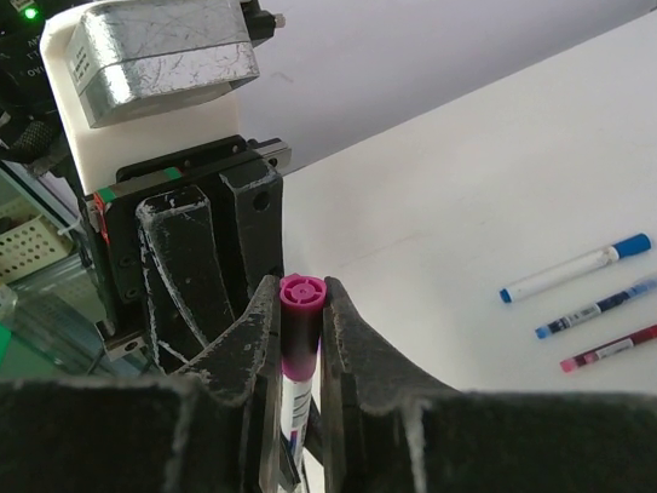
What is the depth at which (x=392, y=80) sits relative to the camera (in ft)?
2.42

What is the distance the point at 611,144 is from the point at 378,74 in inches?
13.38

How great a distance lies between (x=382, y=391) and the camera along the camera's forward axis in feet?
0.23

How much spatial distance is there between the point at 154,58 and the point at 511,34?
0.76 metres

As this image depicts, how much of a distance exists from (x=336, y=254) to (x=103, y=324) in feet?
1.31

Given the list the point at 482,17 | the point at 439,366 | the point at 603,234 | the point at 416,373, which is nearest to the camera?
the point at 416,373

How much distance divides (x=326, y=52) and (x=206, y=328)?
60.8cm

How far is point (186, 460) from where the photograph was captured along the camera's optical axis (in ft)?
0.14

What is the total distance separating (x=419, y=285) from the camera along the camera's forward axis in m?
0.52

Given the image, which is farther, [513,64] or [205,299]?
[513,64]

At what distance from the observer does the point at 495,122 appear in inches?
25.47

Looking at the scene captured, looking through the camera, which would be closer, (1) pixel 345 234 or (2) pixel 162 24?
(2) pixel 162 24

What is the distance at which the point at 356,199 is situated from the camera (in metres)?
0.64

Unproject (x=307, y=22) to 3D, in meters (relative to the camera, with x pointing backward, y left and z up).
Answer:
(-0.652, 0.029, 0.315)

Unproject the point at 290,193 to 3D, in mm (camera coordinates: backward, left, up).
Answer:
(-700, 56, 79)

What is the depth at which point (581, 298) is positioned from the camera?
1.467ft

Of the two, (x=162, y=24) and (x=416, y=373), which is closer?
(x=416, y=373)

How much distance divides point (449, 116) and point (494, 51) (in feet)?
0.51

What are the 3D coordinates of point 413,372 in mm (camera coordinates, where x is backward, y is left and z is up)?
(-81, -14, -21)

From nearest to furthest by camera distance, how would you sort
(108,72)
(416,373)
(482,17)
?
(416,373) → (108,72) → (482,17)

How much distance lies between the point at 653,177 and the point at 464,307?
248 mm

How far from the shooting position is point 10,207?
0.84 m

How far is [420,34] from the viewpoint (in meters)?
0.70
